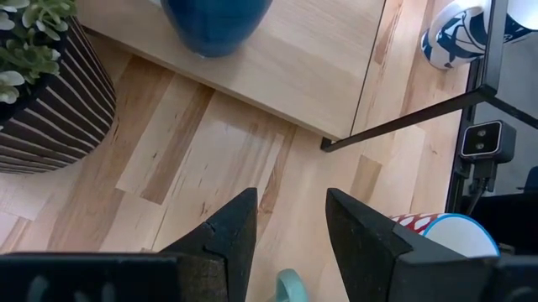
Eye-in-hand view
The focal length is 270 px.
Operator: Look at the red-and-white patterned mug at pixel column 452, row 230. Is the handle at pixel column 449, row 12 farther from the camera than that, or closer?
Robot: farther
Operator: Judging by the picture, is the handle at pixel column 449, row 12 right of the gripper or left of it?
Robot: right
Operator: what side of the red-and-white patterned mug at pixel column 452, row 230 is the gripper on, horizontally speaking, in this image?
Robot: left
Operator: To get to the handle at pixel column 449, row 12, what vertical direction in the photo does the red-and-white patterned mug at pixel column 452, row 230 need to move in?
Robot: up
